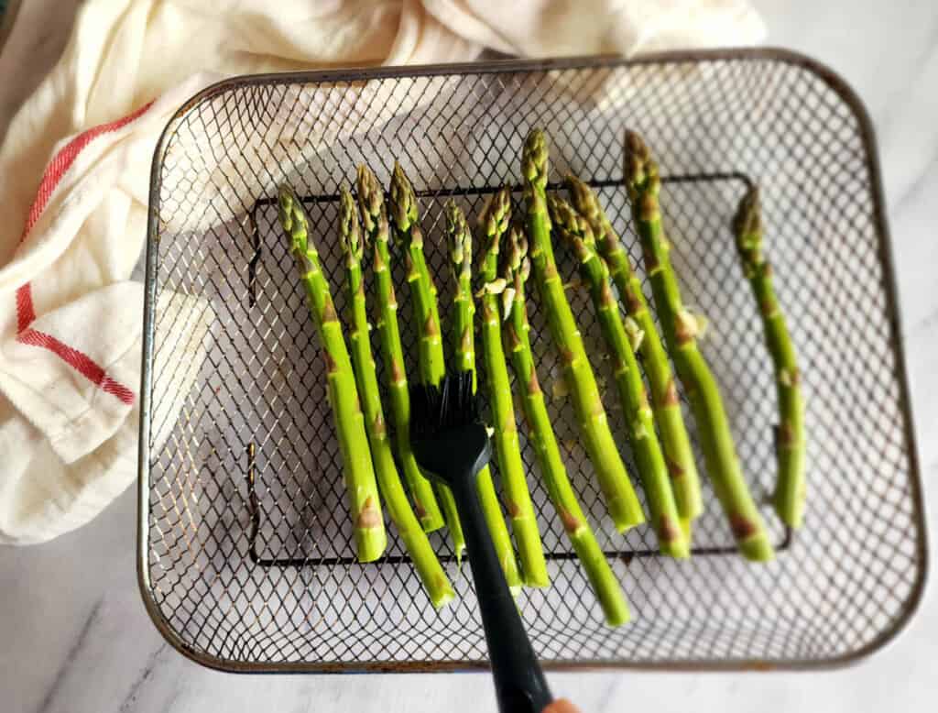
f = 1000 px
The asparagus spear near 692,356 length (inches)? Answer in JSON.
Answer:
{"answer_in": 6.9}
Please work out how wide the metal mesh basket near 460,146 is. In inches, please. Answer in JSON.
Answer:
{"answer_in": 13.1}
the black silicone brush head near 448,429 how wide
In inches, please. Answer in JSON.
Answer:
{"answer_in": 1.2}
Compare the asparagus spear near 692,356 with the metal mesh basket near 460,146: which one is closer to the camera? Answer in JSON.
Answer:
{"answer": "asparagus spear"}
